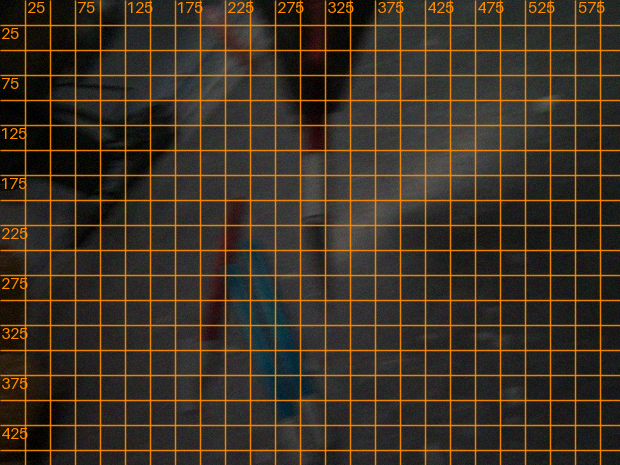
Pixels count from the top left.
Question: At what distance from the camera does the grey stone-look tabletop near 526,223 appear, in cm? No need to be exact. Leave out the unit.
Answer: 10

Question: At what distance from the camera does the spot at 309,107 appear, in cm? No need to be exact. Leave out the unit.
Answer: 9

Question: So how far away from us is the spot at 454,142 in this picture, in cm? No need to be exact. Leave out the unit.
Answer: 13

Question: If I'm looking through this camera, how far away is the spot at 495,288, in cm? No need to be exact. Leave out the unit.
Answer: 10

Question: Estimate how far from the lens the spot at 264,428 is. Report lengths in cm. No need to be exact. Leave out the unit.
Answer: 13

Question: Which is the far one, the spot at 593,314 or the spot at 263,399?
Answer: spot at 263,399

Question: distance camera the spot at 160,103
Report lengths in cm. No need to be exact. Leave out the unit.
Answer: 30

